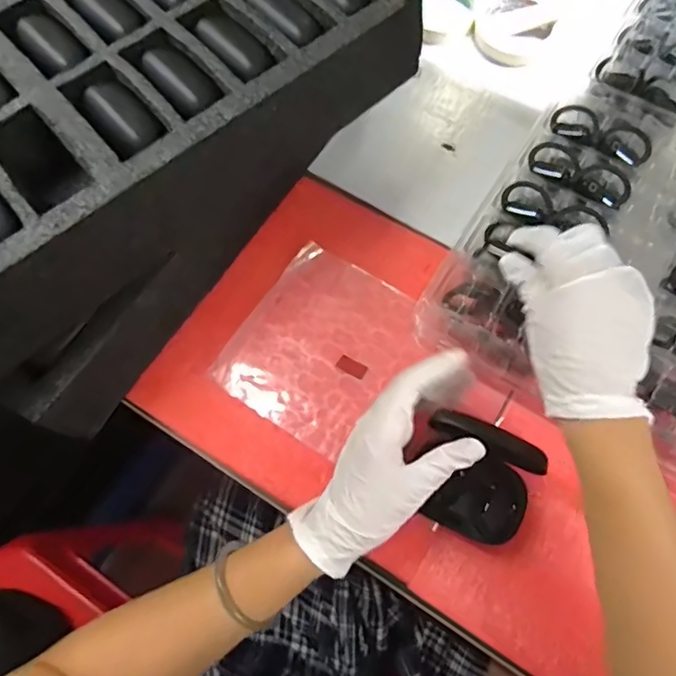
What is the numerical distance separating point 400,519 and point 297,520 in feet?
0.244

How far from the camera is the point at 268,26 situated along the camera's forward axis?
16.50 inches

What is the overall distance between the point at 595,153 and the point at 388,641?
1.736 feet

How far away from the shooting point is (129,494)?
1238 mm

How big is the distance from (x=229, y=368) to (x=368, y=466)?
16.4cm

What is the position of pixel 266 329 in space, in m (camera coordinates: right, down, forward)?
(-0.059, -0.008, 0.490)

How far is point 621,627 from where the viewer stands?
1.016 ft

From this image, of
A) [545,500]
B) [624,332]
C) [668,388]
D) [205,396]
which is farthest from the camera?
[205,396]

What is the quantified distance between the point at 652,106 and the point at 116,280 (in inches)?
18.63

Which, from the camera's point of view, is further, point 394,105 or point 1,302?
point 394,105

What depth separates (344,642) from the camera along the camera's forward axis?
57.3 centimetres

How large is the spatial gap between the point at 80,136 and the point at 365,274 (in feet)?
0.793

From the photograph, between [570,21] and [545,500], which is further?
[570,21]

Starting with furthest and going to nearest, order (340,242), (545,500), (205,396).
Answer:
(340,242), (205,396), (545,500)

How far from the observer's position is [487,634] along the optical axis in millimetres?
387

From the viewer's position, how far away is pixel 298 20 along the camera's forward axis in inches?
16.86

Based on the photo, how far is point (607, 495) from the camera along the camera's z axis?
12.83 inches

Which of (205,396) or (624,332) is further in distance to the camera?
(205,396)

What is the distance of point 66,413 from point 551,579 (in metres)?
0.371

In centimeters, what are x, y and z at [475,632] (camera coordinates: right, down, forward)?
(9.8, 20.7, 38.8)

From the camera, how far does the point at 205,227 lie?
44.7 cm

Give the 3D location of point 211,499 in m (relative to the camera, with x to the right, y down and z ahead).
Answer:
(-0.128, 0.168, 0.608)

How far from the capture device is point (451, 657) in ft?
1.868
